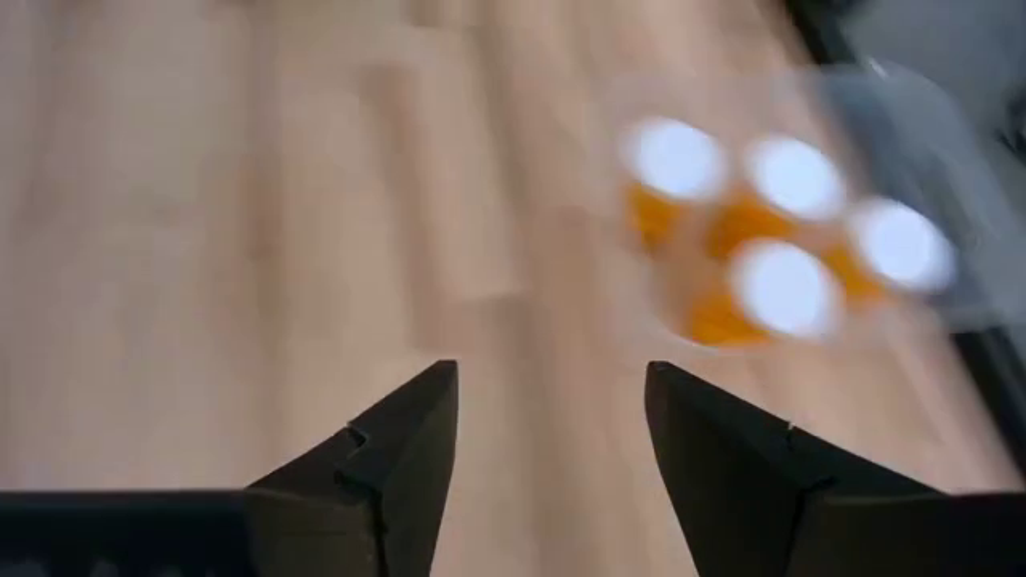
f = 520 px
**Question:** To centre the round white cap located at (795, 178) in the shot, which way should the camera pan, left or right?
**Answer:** Right.

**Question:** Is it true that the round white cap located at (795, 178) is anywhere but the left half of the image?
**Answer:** Yes.

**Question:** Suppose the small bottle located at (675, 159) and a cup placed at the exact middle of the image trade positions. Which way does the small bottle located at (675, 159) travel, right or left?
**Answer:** Left.

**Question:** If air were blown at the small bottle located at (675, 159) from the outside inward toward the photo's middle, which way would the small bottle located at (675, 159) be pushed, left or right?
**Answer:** Left.

